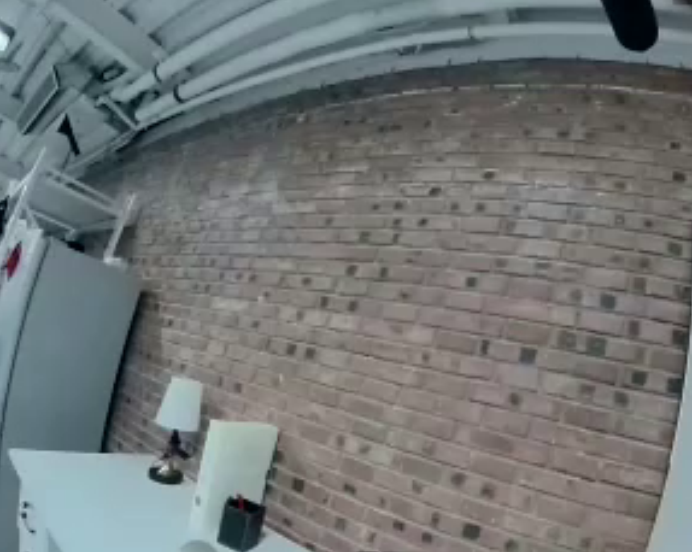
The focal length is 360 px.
**Question:** Can you tell how far the surface at (459, 222) is from the camera?
(A) 189.7 cm
(B) 111.0 cm
(C) 38.0 cm
(D) 65.0 cm
**Answer:** (B)

**Question:** Guess how far the surface at (365, 280) is from the lens.
(A) 63.4 cm
(B) 33.7 cm
(C) 119.1 cm
(D) 17.9 cm
**Answer:** (C)

**Question:** Need depth of the surface at (160, 478) from the camera.
(A) 113.1 cm
(B) 64.7 cm
(C) 37.0 cm
**Answer:** (A)

